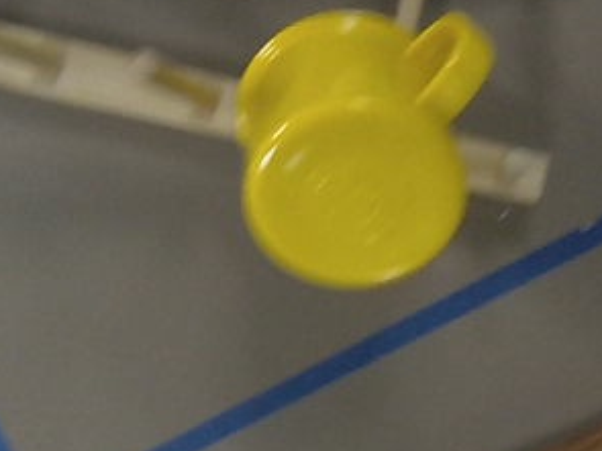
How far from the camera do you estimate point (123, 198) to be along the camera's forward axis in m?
0.394

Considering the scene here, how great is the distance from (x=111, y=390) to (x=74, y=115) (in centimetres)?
11.7

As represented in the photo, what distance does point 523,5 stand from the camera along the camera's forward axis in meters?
0.369

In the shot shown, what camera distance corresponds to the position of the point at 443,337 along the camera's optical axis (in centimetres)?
37.9

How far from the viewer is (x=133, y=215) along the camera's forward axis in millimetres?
394

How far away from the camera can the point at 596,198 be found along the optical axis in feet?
1.208

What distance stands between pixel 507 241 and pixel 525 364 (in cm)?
4.9

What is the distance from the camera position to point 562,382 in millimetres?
372

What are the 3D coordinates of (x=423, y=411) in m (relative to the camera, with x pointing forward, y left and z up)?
(0.380, -0.049, -0.074)

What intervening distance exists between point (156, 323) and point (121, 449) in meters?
0.056

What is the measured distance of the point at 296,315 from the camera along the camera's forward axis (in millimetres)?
386

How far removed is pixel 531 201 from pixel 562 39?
62 millimetres

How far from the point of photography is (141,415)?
1.289 ft

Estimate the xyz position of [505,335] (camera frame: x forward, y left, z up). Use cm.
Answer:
(37.5, -8.0, -4.3)

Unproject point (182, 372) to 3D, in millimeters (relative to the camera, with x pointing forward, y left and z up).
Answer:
(390, 49, -61)

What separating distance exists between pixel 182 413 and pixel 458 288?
124mm

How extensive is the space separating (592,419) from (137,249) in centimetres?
19.4

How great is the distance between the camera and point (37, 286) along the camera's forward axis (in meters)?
0.398
